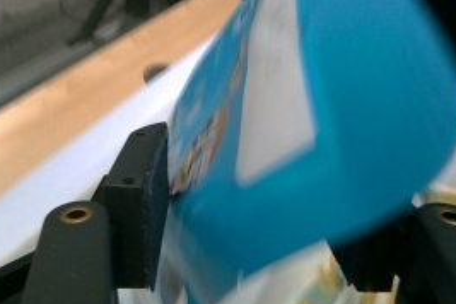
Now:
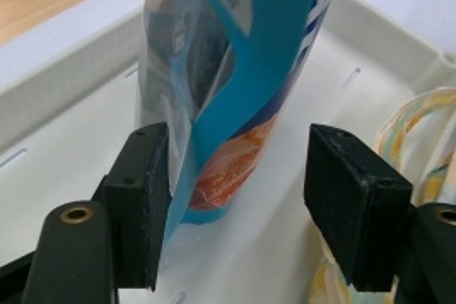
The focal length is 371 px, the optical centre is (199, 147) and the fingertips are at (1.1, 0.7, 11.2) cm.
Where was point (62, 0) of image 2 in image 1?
[62, 132]
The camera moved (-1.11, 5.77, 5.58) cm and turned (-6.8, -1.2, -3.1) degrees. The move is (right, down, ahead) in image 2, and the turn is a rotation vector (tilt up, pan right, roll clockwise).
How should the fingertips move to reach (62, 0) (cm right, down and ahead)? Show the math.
Same point in image 1: (62, 132)
Lens distortion: small
With the camera's turn undone = (62, 132) rotated by (6.8, 1.2, 3.1) degrees = (71, 81)
Disparity in y = 81 − 0 = 81 px
Pixels from centre = 81 − 147 = -66 px
Depth = (focal length × move down − pixels from centre × move ahead) ÷ disparity = (371 × 5.77 − (-66) × 5.58) ÷ 81 = (2140.67 − (-368.28)) ÷ 81 = 2508.95 ÷ 81 = 31.0 cm
Right of the camera ≈ -11.6 cm
Down from the camera ≈ -12.4 cm
From the fingertips = (right, down, depth) − fingertips = (-11.6, -12.4, 31.0) − (1.1, 0.7, 11.2) = (-12.7, -13.1, 19.8) cm
Would closing now pinch that exact spot? no
